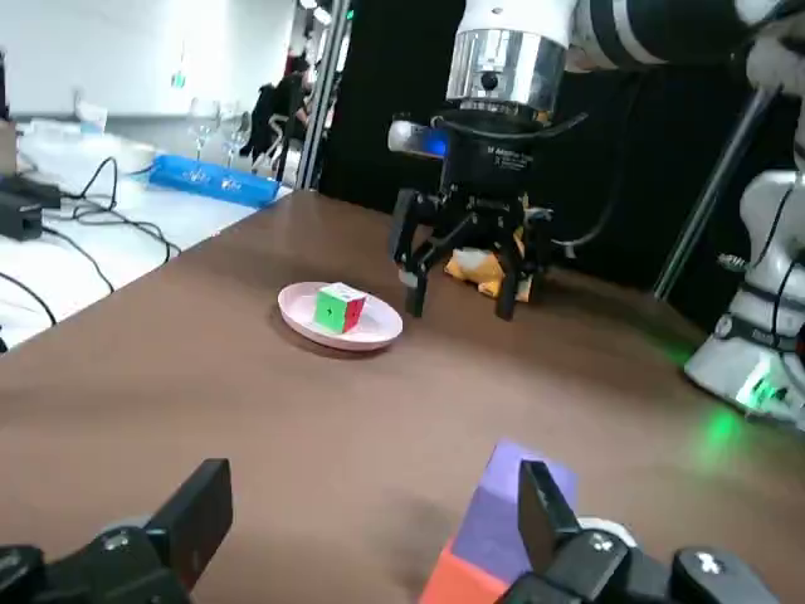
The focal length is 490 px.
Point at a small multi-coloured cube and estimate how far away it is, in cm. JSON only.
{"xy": [340, 302], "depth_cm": 66.5}
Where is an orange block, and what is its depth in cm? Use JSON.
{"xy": [457, 581], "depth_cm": 32.2}
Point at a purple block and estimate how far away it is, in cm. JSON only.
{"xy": [487, 541], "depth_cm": 31.1}
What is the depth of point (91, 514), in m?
0.339
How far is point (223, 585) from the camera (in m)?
0.321
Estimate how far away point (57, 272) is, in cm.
63.2
